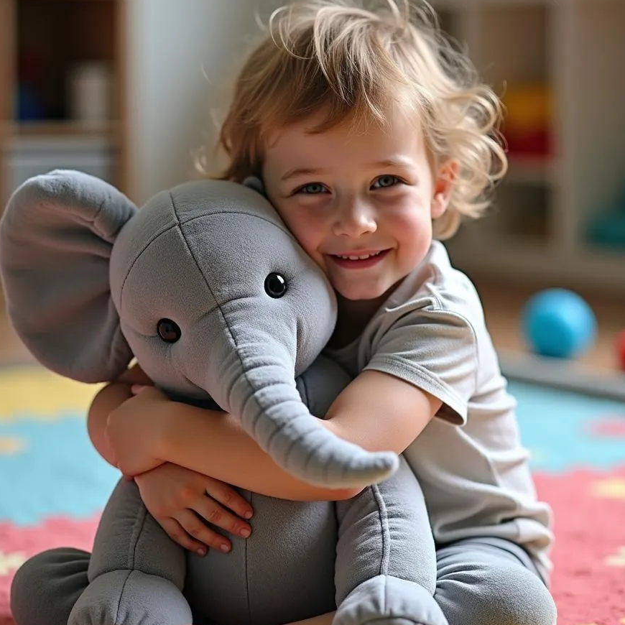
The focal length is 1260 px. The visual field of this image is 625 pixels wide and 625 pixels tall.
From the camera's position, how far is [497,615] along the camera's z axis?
89cm

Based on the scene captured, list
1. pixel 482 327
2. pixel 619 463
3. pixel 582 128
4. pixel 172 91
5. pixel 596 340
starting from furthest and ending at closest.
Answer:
1. pixel 172 91
2. pixel 582 128
3. pixel 596 340
4. pixel 619 463
5. pixel 482 327

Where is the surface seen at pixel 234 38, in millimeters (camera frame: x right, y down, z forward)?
(-230, -808, 3731)

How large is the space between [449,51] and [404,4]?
2.5 inches

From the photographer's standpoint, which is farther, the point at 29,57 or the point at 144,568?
the point at 29,57

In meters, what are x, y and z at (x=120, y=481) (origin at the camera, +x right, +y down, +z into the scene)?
(-0.15, 0.13, 1.00)

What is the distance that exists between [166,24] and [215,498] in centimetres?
292

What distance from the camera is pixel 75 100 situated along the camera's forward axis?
3.28 m

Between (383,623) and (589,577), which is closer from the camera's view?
(383,623)

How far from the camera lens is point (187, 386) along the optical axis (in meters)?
0.92

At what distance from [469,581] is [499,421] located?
0.55ft

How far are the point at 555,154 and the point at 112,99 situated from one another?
1.15 meters

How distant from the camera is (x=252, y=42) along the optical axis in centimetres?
116

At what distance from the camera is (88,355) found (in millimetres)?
1043

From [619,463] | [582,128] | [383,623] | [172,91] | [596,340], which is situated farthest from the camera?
[172,91]

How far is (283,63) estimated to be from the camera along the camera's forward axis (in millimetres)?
988

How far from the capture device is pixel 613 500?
142 cm

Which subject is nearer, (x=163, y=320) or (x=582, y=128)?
(x=163, y=320)

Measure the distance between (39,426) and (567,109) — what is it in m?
1.75

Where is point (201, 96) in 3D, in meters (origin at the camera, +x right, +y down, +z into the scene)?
(-0.33, -0.63, 3.71)

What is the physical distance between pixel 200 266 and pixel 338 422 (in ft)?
0.48

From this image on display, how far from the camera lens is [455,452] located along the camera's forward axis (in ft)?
3.26

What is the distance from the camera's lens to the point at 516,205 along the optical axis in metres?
3.43
